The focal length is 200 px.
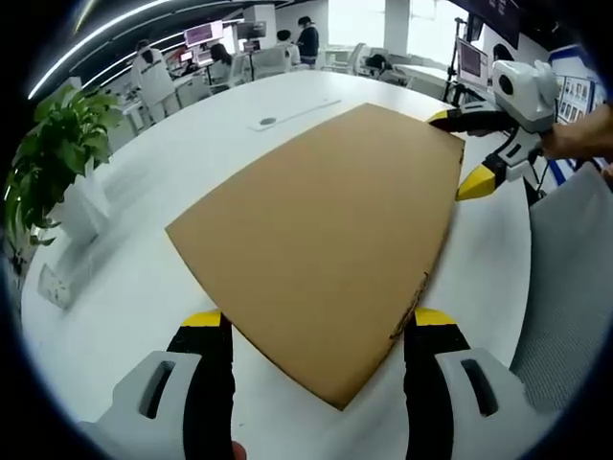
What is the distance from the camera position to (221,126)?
0.435 meters

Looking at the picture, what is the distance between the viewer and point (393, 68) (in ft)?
10.346

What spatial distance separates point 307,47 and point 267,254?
351.5cm

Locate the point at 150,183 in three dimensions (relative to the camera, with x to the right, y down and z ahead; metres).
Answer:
(-0.335, -0.078, 0.308)

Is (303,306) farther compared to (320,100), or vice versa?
(320,100)

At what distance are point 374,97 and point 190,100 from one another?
8.884ft

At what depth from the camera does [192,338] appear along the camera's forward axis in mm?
70

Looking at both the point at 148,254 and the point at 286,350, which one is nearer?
the point at 286,350

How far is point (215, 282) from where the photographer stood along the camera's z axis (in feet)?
0.299

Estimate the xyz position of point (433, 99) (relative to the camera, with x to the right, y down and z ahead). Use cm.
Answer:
(49.2, -51.1, 62.5)

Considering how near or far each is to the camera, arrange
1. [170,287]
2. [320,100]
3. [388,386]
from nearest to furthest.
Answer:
1. [388,386]
2. [170,287]
3. [320,100]

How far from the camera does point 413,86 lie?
168.6 centimetres

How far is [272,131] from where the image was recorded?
0.389 metres

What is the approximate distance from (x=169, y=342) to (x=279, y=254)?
0.176m

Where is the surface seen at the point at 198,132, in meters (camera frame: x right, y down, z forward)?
(-0.306, -0.234, 0.433)

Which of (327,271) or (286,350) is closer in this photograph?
(286,350)

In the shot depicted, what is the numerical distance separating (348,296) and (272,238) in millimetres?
49

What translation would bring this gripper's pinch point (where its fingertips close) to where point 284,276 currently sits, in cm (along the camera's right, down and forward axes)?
(-1.2, -2.5, -3.1)

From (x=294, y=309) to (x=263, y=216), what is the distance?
2.23 inches

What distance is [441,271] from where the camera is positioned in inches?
7.38

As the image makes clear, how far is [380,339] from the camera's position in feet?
0.241

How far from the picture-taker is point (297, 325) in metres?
0.079

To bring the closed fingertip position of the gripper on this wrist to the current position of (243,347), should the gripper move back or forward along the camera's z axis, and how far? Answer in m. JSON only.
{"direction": "forward", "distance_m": 0.024}

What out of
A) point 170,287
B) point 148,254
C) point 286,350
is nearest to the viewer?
point 286,350

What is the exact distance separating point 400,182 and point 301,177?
7.1cm

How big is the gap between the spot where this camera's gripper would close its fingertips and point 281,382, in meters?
0.088

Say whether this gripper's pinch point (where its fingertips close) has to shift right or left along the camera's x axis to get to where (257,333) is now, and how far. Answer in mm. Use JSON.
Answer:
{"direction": "left", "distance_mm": 23}
